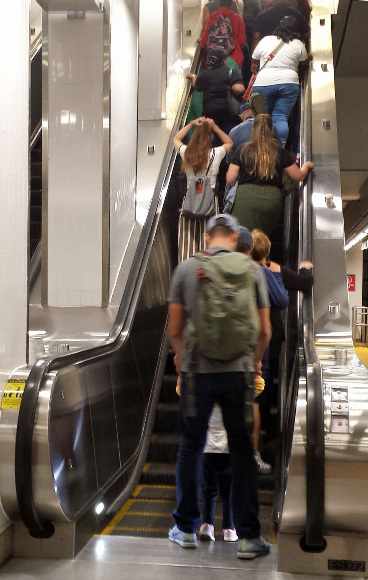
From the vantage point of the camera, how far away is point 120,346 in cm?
455

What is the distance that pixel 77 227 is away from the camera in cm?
529

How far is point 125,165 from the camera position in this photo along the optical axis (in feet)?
19.3

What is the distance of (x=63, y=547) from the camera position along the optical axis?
3.06 m

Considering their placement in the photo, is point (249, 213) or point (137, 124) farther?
point (137, 124)

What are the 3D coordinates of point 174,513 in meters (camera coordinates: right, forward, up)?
(-0.05, 3.23, -1.12)

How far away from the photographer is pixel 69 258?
17.4 ft

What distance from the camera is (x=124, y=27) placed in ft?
19.0

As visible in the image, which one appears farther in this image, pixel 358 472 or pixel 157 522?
pixel 157 522

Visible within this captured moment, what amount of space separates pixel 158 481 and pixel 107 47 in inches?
134

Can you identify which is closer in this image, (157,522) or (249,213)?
(157,522)

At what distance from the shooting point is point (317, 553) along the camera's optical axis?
9.73ft

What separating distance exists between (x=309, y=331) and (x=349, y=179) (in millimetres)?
11971

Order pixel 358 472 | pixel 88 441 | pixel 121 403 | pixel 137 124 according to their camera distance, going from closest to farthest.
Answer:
pixel 358 472 → pixel 88 441 → pixel 121 403 → pixel 137 124

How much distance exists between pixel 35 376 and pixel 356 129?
35.5ft

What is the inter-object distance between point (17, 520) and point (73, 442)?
46 cm

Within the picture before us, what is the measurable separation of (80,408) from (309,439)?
1.28 metres

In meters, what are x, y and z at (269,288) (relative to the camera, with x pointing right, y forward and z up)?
(0.55, 4.11, 0.01)

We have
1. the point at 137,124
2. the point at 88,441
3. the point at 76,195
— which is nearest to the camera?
the point at 88,441

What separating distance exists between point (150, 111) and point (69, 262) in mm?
3141

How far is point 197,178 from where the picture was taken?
5824 millimetres

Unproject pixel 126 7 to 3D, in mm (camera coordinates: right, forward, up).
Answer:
(-522, 5867, 2582)

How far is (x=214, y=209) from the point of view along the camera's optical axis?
590cm
